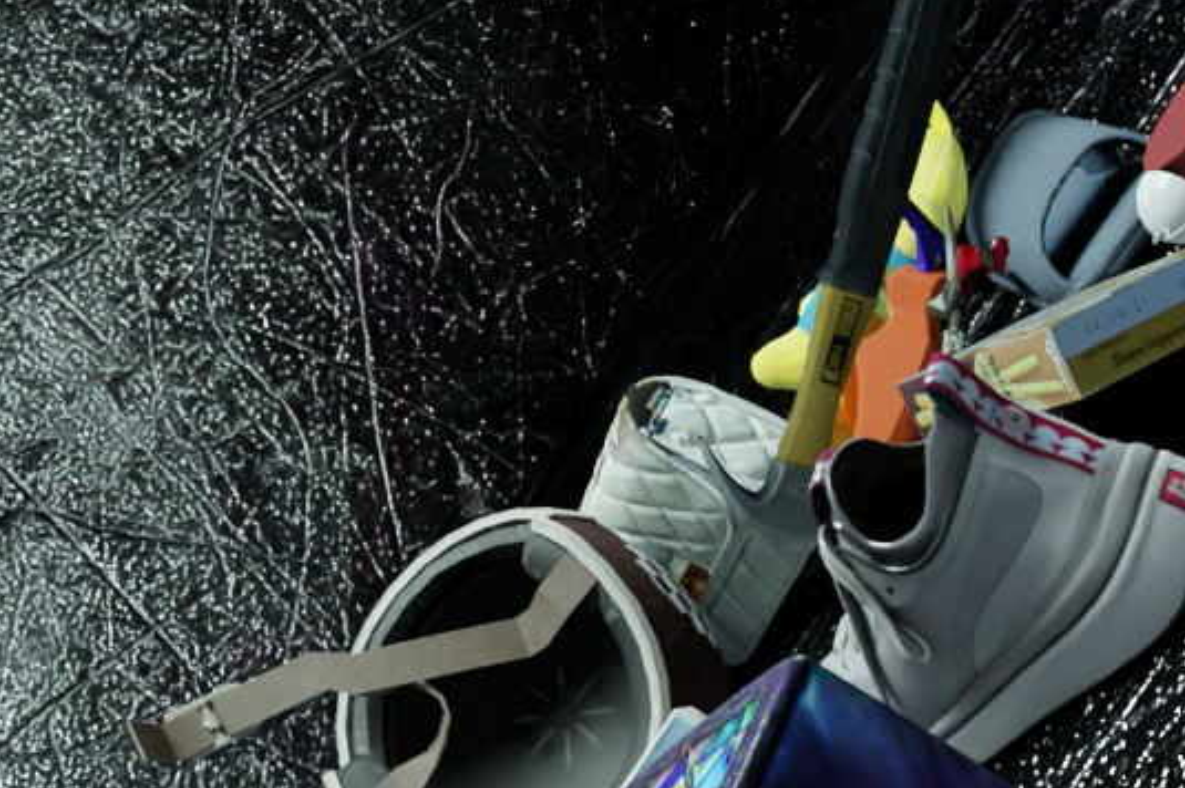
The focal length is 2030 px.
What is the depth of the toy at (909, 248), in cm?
142.5
